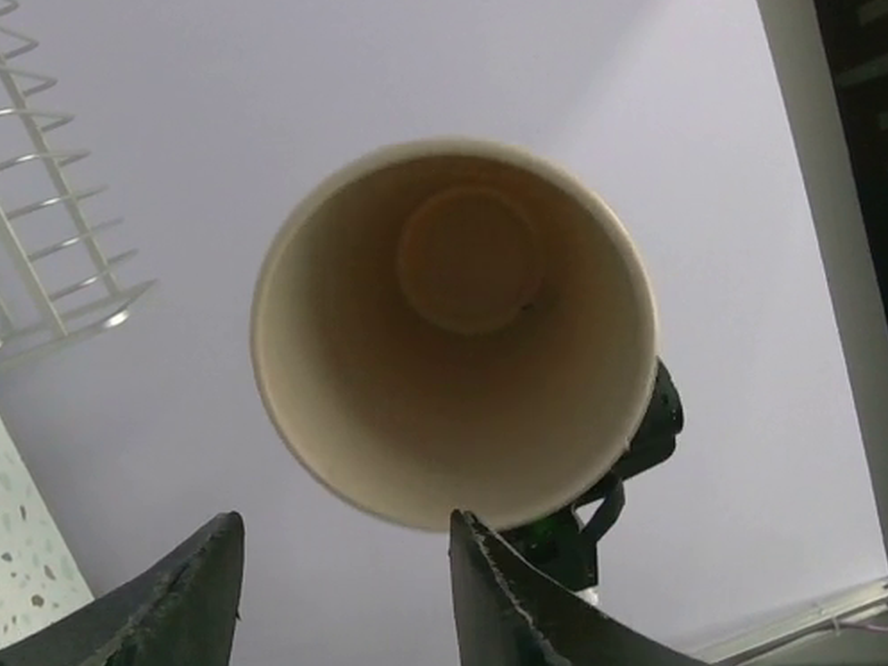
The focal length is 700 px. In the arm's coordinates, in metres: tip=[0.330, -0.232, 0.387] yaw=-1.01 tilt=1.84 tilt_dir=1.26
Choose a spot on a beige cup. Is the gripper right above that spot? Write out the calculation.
Beige cup: at (456, 322)
Going straight down, the gripper lands at: (348, 518)
Offset right in the image: about -0.026 m (measured in the arm's xy plane; from this camera angle, the point appears right of the landing spot)
Offset up in the image: about 0.106 m
Image right, in the arm's axes = (cos(yaw), sin(yaw)) = (cos(-1.01), sin(-1.01)) = (0.532, -0.847)
Image up, in the arm's axes = (-sin(yaw), cos(yaw)) = (0.847, 0.532)
Move = offset right * image right + offset up * image up = -0.026 * (0.532, -0.847) + 0.106 * (0.847, 0.532) = (0.076, 0.078) m
New position = tip + move = (0.330, -0.232) + (0.076, 0.078) = (0.406, -0.154) m
Length of the move = sqrt(0.076^2 + 0.078^2) = 0.109 m
Lined up (within 0.02 m)? 0.109 >= 0.02, so no
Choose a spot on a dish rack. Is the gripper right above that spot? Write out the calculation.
Dish rack: at (4, 236)
Going straight down, the gripper lands at: (348, 518)
Offset right in the image: about -0.188 m
Offset up in the image: about 0.325 m
Image right, in the arm's axes = (cos(yaw), sin(yaw)) = (cos(-1.01), sin(-1.01)) = (0.532, -0.847)
Image up, in the arm's axes = (-sin(yaw), cos(yaw)) = (0.847, 0.532)
Move = offset right * image right + offset up * image up = -0.188 * (0.532, -0.847) + 0.325 * (0.847, 0.532) = (0.175, 0.332) m
New position = tip + move = (0.330, -0.232) + (0.175, 0.332) = (0.505, 0.100) m
Length of the move = sqrt(0.175^2 + 0.332^2) = 0.375 m
Lined up (within 0.02 m)? 0.375 >= 0.02, so no
